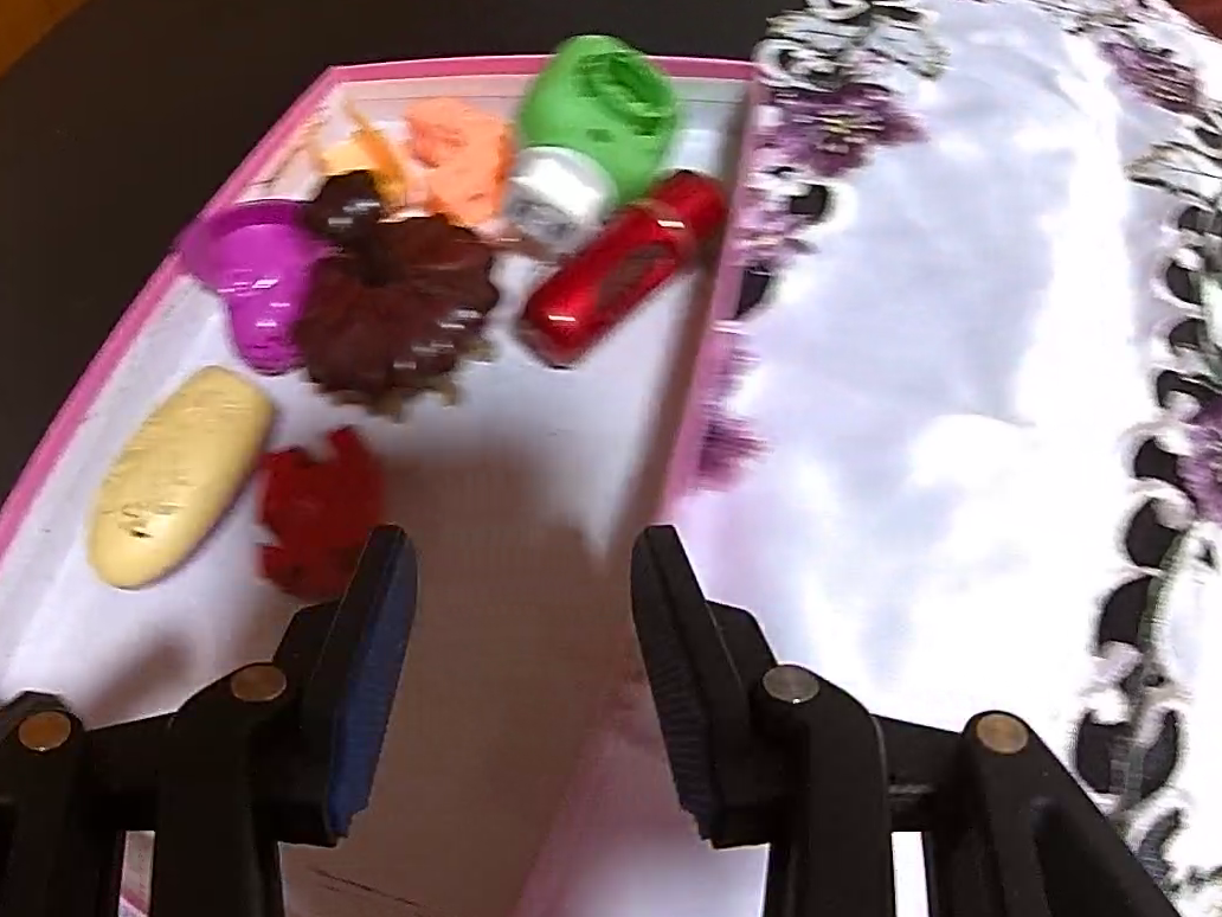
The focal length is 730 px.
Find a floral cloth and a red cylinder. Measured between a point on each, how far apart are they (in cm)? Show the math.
Floral cloth: at (953, 295), depth ≈ 19.5 cm
Red cylinder: at (622, 268), depth ≈ 19.9 cm
Gap across the image ≈ 10.5 cm
Depth gap = 19.9 - 19.5 = 0.4 cm
Total distance = √(gap across the image² + depth gap²) = √(10.5² + 0.4²) = 10.5 cm
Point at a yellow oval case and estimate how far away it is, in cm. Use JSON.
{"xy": [178, 475], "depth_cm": 18.6}
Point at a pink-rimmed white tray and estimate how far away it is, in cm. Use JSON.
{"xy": [6, 544], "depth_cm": 18.6}
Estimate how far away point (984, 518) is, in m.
0.157
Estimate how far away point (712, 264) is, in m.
0.219
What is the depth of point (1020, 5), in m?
0.278
